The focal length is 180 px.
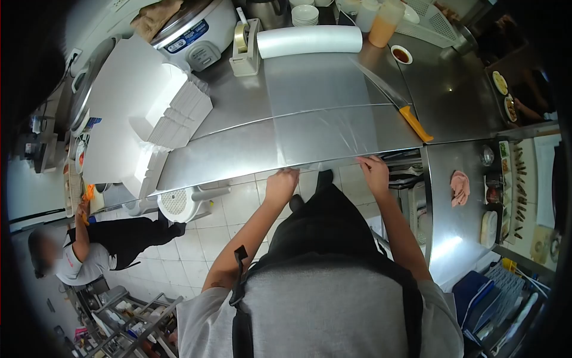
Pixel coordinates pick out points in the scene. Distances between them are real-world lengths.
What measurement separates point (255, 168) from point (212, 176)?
0.14 m

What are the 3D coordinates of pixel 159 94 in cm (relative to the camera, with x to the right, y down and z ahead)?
(-38.3, -27.7, 39.9)

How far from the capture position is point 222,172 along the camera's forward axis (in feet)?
1.71

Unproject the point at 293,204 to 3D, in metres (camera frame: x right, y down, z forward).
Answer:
(0.041, 0.113, 1.241)

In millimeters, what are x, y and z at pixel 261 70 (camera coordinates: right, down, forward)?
(-83, -370, 492)

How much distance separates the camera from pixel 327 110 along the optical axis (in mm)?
477

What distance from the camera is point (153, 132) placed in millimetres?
352

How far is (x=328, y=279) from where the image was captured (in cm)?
20.1

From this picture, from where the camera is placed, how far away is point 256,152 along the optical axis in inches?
19.75

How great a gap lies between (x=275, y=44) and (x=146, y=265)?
2.30 meters

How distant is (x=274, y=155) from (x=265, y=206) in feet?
0.48

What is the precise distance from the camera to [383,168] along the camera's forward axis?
0.45 metres

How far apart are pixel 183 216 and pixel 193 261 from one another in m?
0.80

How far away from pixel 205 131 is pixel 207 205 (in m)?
0.99

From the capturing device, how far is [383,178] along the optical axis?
453 mm

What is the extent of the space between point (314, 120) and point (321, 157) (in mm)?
107

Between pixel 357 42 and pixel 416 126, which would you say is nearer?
pixel 357 42

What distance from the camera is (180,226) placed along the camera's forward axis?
54.94 inches

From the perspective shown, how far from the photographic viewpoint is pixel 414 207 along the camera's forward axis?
0.75 m
